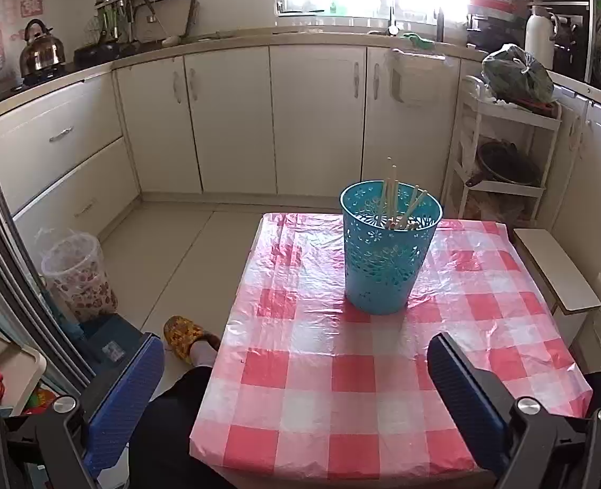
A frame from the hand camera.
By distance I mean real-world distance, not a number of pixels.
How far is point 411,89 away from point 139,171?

1315 mm

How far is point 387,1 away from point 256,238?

1587 mm

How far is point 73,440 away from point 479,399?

105 mm

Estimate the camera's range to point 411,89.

1011 mm

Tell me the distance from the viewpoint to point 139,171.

1496 mm

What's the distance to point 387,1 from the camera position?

1347 mm

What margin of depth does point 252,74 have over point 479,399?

1087 mm

